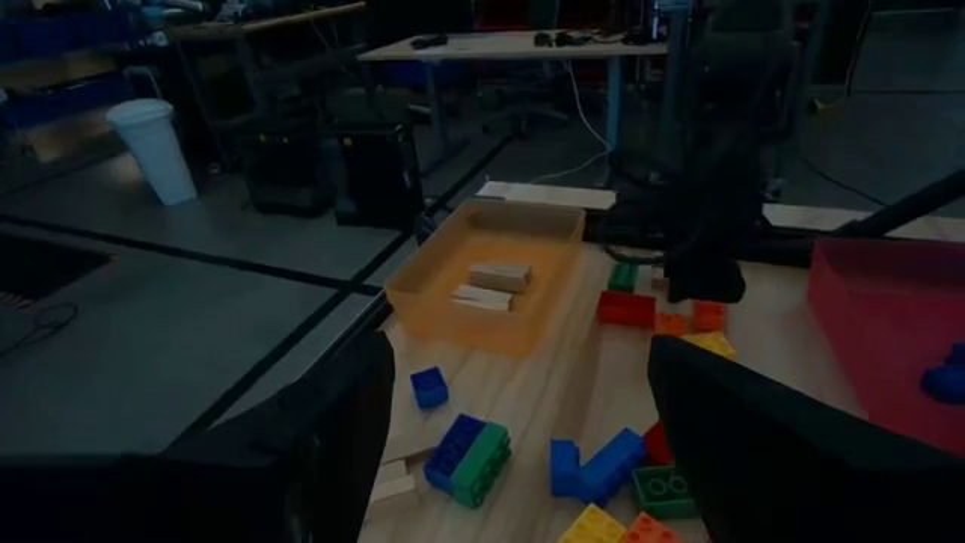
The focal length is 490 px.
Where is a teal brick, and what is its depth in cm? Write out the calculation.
Position in the image: (484, 460)
Endpoints: (460, 501), (503, 426)
Apparent span = √((503 − 460)² + (501 − 426)²) = 86 px
True span ≈ 6.9 cm
Distance = focal length × true span ÷ apparent span = 490 × 6.9 ÷ 86 = 39.3 cm
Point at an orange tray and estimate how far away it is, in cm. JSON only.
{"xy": [498, 231], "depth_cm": 76.1}
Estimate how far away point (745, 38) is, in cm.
37.6
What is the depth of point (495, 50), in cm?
261.4
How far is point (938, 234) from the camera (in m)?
0.636
